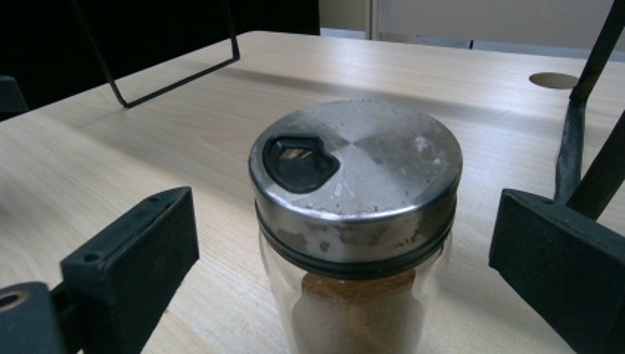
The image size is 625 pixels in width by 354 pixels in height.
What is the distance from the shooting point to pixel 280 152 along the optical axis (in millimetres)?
87

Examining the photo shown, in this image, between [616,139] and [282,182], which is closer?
[282,182]

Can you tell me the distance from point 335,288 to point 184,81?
44.9 cm

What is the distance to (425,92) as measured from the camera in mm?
359

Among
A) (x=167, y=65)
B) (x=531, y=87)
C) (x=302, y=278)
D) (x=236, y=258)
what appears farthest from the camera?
(x=167, y=65)

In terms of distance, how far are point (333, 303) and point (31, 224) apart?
267 mm

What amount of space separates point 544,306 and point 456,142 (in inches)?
1.68

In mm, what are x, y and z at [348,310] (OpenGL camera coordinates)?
(10, -36, -85)

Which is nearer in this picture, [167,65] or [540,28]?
[167,65]

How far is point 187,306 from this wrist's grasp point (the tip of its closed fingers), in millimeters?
116

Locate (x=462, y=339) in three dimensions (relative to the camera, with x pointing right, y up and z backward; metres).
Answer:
(0.069, -0.075, -0.146)

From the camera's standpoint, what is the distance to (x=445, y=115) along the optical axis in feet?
1.024

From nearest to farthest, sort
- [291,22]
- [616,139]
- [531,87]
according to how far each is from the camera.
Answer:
[616,139]
[531,87]
[291,22]

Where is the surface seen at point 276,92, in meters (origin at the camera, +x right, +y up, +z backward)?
(-0.044, 0.105, -0.397)

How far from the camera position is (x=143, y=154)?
307mm

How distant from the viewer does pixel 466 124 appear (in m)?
0.295

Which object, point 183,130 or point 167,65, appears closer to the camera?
point 183,130

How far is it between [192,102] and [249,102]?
0.076m

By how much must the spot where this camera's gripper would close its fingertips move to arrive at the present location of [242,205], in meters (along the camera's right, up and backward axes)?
(-0.060, -0.014, -0.122)

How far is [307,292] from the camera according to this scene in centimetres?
8.6

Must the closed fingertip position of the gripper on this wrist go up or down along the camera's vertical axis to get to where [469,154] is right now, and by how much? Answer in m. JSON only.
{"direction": "up", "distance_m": 0.025}

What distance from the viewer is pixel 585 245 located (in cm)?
6.0

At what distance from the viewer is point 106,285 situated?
5.4 centimetres

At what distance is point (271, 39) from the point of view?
607 mm

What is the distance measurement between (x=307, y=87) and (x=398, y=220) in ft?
1.168

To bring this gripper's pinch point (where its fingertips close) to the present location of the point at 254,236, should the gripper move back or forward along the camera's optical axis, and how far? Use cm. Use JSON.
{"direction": "forward", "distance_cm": 9.6}

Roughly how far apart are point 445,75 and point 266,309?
1.148ft
